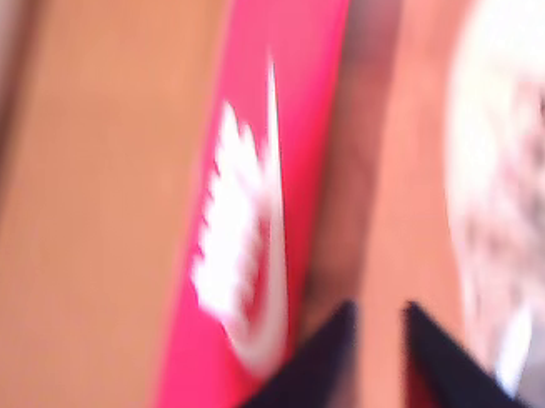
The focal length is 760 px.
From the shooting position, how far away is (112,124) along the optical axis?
39.3cm

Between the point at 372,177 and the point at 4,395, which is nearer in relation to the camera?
the point at 372,177

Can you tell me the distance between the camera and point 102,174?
0.390 m

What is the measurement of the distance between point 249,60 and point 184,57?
0.123 m

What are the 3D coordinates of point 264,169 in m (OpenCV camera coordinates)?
(-0.003, -0.013, 0.272)

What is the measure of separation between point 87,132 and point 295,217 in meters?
0.151

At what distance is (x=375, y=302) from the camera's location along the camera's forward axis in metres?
0.304

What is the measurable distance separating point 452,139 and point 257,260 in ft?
0.295

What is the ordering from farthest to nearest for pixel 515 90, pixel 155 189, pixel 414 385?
pixel 155 189, pixel 515 90, pixel 414 385

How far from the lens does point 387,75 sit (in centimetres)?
32.2

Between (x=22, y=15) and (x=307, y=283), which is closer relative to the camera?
(x=307, y=283)

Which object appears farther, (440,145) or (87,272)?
(87,272)

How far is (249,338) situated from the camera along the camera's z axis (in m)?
0.274

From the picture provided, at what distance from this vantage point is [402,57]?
0.320 meters

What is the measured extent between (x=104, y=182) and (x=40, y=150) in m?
0.051

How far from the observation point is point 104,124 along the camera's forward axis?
39.6cm

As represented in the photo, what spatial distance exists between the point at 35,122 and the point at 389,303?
0.744ft

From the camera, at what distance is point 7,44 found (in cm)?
43.2

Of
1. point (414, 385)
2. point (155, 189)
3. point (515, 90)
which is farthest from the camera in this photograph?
point (155, 189)

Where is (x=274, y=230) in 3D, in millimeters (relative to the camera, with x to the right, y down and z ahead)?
(1, 10, 282)

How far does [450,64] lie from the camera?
30.7 cm

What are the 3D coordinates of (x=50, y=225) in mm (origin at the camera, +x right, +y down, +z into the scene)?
(-111, 10, 403)
